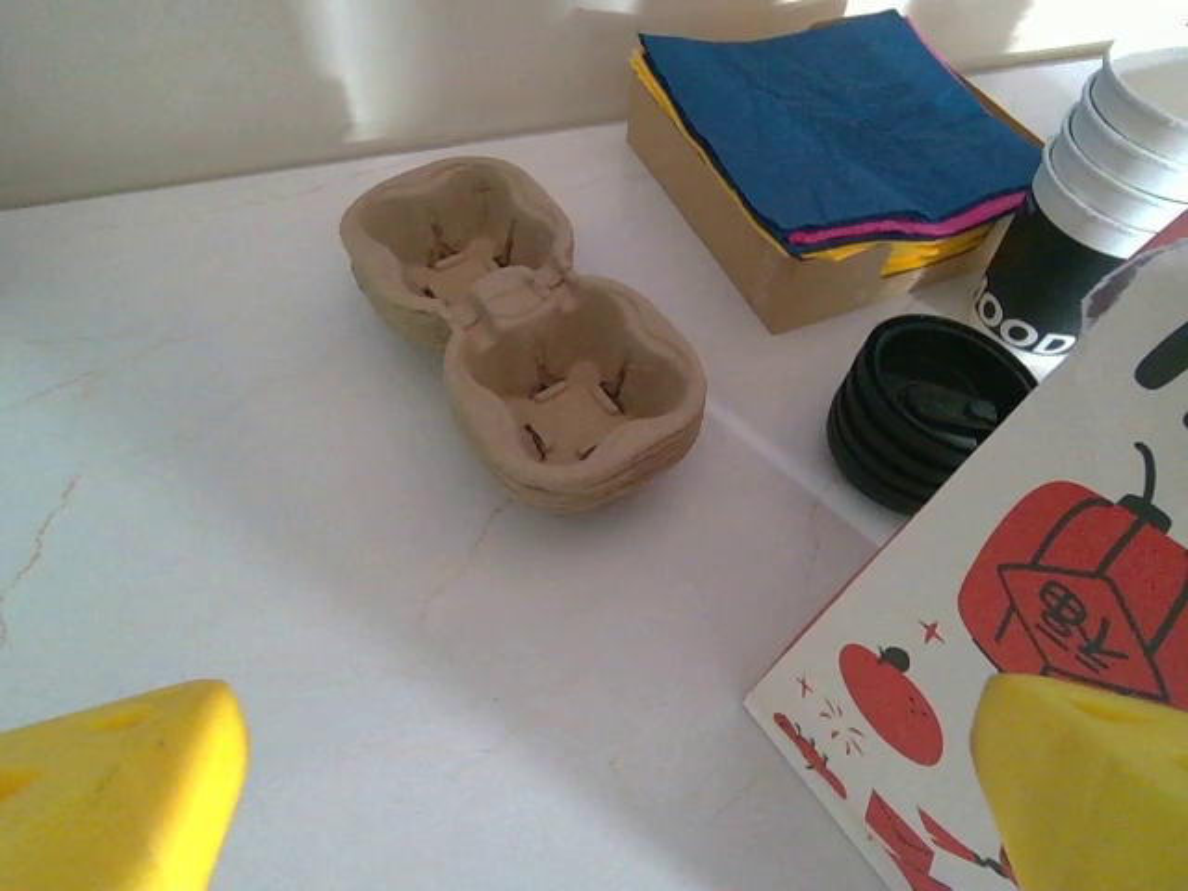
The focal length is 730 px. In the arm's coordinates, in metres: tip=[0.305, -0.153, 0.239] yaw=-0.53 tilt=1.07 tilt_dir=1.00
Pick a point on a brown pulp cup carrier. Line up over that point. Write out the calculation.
Brown pulp cup carrier: at (576, 385)
Where the gripper would land: (566, 878)
Offset right in the image ≈ 0.001 m
Offset up in the image ≈ 0.212 m
Image right, in the arm's axes = (cos(yaw), sin(yaw)) = (cos(-0.53), sin(-0.53)) = (0.863, -0.506)
Image up, in the arm's axes = (-sin(yaw), cos(yaw)) = (0.506, 0.863)
Move = offset right · image right + offset up · image up = 0.001 · (0.863, -0.506) + 0.212 · (0.506, 0.863) = (0.108, 0.182) m
Target = tip + move = (0.305, -0.153) + (0.108, 0.182) = (0.413, 0.029) m
Distance to move = √(0.108² + 0.182²) = 0.212 m
Lined up already (within 0.02 m)? 0.212 ≥ 0.02, so no
